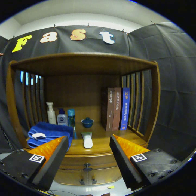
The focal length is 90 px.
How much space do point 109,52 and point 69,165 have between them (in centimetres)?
115.6

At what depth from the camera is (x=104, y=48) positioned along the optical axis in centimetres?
88.5

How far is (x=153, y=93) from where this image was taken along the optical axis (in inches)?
12.13

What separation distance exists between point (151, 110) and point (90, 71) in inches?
14.62

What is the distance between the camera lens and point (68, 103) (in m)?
0.573

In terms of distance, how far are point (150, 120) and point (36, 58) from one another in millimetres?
491

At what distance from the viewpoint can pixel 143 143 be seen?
0.308 m

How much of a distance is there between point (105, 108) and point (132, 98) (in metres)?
0.164

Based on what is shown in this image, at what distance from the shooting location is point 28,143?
0.219 meters

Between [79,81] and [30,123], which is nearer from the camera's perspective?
[30,123]

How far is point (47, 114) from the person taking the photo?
0.522 m

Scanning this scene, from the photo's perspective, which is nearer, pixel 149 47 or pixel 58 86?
pixel 58 86

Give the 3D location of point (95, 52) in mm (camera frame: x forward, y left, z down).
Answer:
(868, 15, -584)

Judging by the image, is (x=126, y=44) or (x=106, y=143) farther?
(x=126, y=44)

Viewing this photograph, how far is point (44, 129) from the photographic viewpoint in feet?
1.022

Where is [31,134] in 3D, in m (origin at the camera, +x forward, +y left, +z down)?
(0.251, 0.258, 0.165)

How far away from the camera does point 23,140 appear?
219 mm
